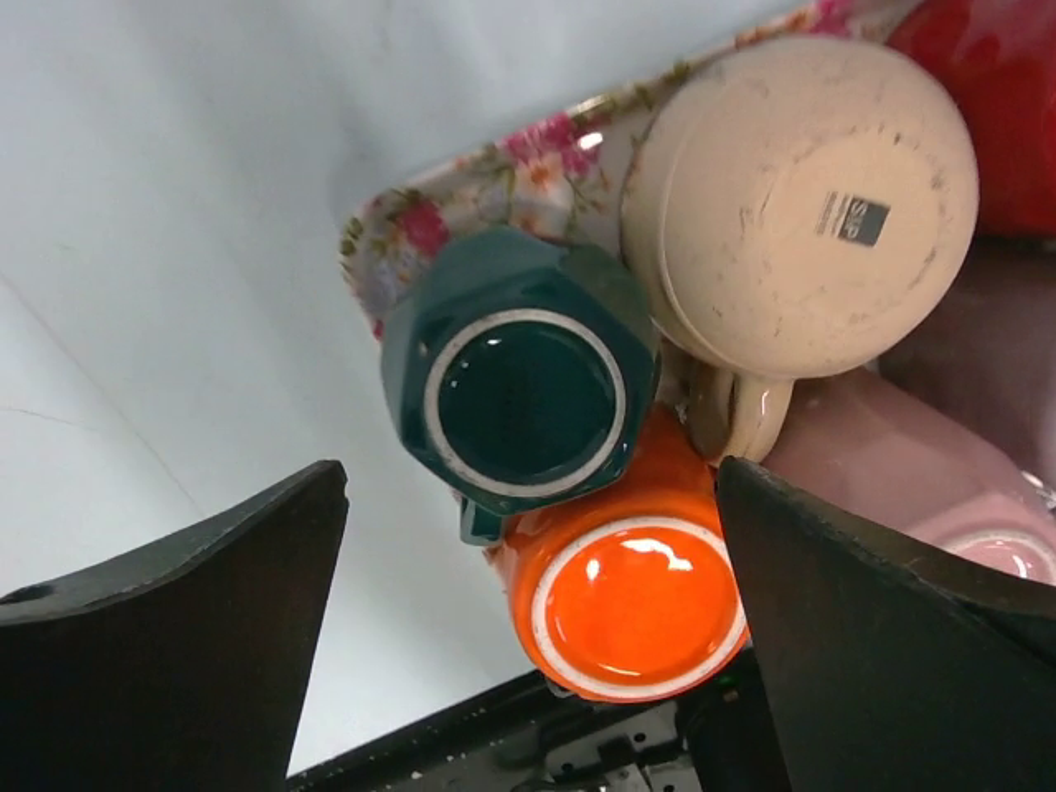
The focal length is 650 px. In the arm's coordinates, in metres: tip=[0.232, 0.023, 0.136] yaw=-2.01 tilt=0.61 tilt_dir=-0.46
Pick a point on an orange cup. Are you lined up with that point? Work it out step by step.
Orange cup: at (617, 576)
Where the gripper would land if lowered vertically: (530, 463)
Offset right in the image ~ 0.026 m
Offset up in the image ~ -0.049 m
Image right, in the arm's axes = (cos(yaw), sin(yaw)) = (cos(-2.01), sin(-2.01)) = (-0.425, -0.905)
Image up, in the arm's axes = (-sin(yaw), cos(yaw)) = (0.905, -0.425)
Move = offset right * image right + offset up * image up = 0.026 * (-0.425, -0.905) + (-0.049) * (0.905, -0.425) = (-0.055, -0.003) m
Target = tip + move = (0.232, 0.023) + (-0.055, -0.003) = (0.177, 0.020) m
Length of the move = sqrt((-0.055)**2 + (-0.003)**2) = 0.055 m
Lined up (within 0.02 m)? 0.055 >= 0.02, so no
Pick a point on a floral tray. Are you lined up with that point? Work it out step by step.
Floral tray: at (548, 180)
Where the gripper would land if lowered vertically: (530, 463)
Offset right in the image ~ 0.008 m
Offset up in the image ~ 0.071 m
Image right, in the arm's axes = (cos(yaw), sin(yaw)) = (cos(-2.01), sin(-2.01)) = (-0.425, -0.905)
Image up, in the arm's axes = (-sin(yaw), cos(yaw)) = (0.905, -0.425)
Move = offset right * image right + offset up * image up = 0.008 * (-0.425, -0.905) + 0.071 * (0.905, -0.425) = (0.061, -0.037) m
Target = tip + move = (0.232, 0.023) + (0.061, -0.037) = (0.293, -0.014) m
Length of the move = sqrt(0.061**2 + (-0.037)**2) = 0.071 m
Lined up (within 0.02 m)? 0.071 >= 0.02, so no
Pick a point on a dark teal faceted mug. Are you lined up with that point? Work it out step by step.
Dark teal faceted mug: at (522, 345)
Where the gripper would land if lowered vertically: (530, 463)
Offset right in the image ~ -0.002 m
Offset up in the image ~ 0.029 m
Image right, in the arm's axes = (cos(yaw), sin(yaw)) = (cos(-2.01), sin(-2.01)) = (-0.425, -0.905)
Image up, in the arm's axes = (-sin(yaw), cos(yaw)) = (0.905, -0.425)
Move = offset right * image right + offset up * image up = -0.002 * (-0.425, -0.905) + 0.029 * (0.905, -0.425) = (0.027, -0.011) m
Target = tip + move = (0.232, 0.023) + (0.027, -0.011) = (0.259, 0.012) m
Length of the move = sqrt(0.027**2 + (-0.011)**2) = 0.029 m
Lined up (within 0.02 m)? 0.029 >= 0.02, so no
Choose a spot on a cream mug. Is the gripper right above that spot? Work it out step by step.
Cream mug: at (797, 223)
Where the gripper would land if lowered vertically: (530, 463)
Offset right in the image ~ 0.068 m
Offset up in the image ~ 0.055 m
Image right, in the arm's axes = (cos(yaw), sin(yaw)) = (cos(-2.01), sin(-2.01)) = (-0.425, -0.905)
Image up, in the arm's axes = (-sin(yaw), cos(yaw)) = (0.905, -0.425)
Move = offset right * image right + offset up * image up = 0.068 * (-0.425, -0.905) + 0.055 * (0.905, -0.425) = (0.021, -0.085) m
Target = tip + move = (0.232, 0.023) + (0.021, -0.085) = (0.253, -0.062) m
Length of the move = sqrt(0.021**2 + (-0.085)**2) = 0.088 m
Lined up (within 0.02 m)? 0.088 >= 0.02, so no
